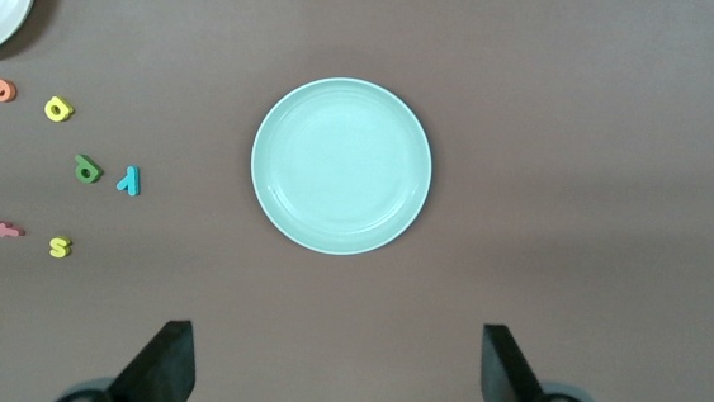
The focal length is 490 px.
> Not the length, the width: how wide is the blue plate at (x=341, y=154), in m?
0.196 m.
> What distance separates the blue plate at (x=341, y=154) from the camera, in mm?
556 mm.
